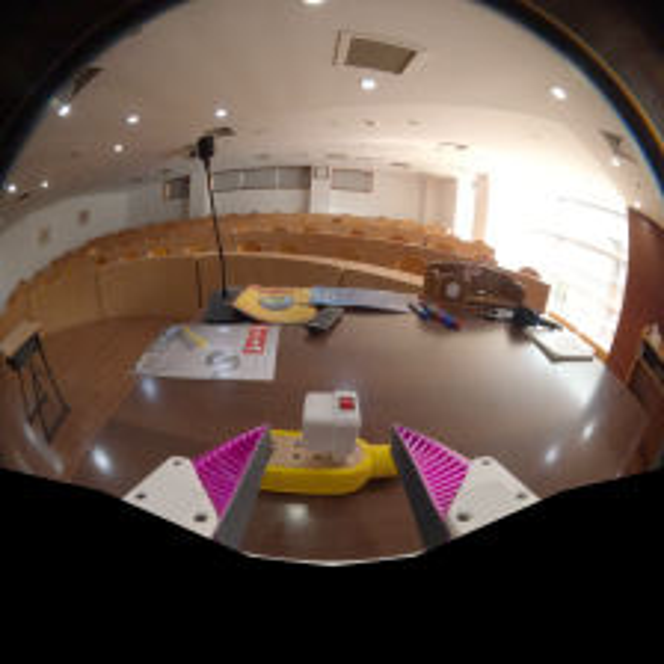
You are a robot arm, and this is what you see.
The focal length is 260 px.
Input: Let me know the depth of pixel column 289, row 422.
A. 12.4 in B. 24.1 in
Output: A.
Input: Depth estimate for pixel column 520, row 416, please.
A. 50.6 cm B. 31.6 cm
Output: B.
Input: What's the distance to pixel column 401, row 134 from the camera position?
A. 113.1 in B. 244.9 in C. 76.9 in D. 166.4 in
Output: A.
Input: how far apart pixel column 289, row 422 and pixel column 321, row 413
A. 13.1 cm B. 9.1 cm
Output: A.
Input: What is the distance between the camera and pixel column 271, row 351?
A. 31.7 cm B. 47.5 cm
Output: B.
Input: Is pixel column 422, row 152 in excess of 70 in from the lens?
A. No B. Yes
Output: B.
